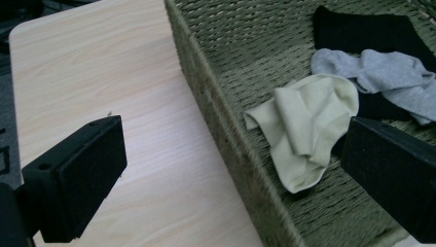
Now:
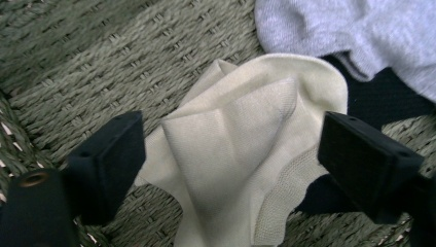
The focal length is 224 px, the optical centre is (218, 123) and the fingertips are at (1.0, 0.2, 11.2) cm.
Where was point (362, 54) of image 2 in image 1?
[363, 81]
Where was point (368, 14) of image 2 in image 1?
[364, 68]
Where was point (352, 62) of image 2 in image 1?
[358, 83]
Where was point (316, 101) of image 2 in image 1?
[342, 97]
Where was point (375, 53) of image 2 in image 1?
[371, 83]
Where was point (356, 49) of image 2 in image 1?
[360, 79]
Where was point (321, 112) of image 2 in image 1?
[345, 102]
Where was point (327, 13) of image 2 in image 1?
[345, 65]
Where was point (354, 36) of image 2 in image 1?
[359, 74]
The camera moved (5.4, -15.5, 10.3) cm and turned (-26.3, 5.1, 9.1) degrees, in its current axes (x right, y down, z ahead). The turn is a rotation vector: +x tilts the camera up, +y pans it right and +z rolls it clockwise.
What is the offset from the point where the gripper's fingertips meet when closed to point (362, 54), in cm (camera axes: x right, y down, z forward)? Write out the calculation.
In image 1: (363, 81)
Lens distortion: small
Without the rotation = (363, 81) rotated by (26.3, -5.1, -9.1) degrees = (349, -66)
Shift in y = -66 - 54 = -120 px
Pixels from centre = -66 - 123 = -189 px
Depth = (focal length · move down - pixels from centre · move ahead) / shift = (224 · (-15.5) - (-189) · 10.3) / (-120) = (-3472 - (-1946.7)) / (-120) = -1525.3 / (-120) = 12.7 cm
Right of the camera ≈ 8.3 cm
Down from the camera ≈ -4.0 cm
Offset = (right, down, depth) - fingertips = (8.3, -4.0, 12.7) - (1.0, 0.2, 11.2) = (7.3, -4.2, 1.5) cm
Between the fingers? no
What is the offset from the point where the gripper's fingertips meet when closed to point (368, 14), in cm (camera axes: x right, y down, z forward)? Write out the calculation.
In image 1: (364, 68)
Lens distortion: small
Without the rotation = (364, 68) rotated by (26.3, -5.1, -9.1) degrees = (352, -87)
Shift in y = -87 - 14 = -101 px
Pixels from centre = -87 - 123 = -210 px
Depth = (focal length · move down - pixels from centre · move ahead) / shift = (224 · (-15.5) - (-210) · 10.3) / (-101) = (-3472 - (-2163)) / (-101) = -1309 / (-101) = 13.0 cm
Right of the camera = (x - centre x) · depth / focal length = (368 - 218) · 13.0 / 224 = 8.7 cm
Down from the camera = (y - centre y) · depth / focal length = (14 - 123) · 13.0 / 224 = -6.3 cm
Offset = (right, down, depth) - fingertips = (8.7, -6.3, 13.0) - (1.0, 0.2, 11.2) = (7.7, -6.5, 1.8) cm
Between the fingers? no
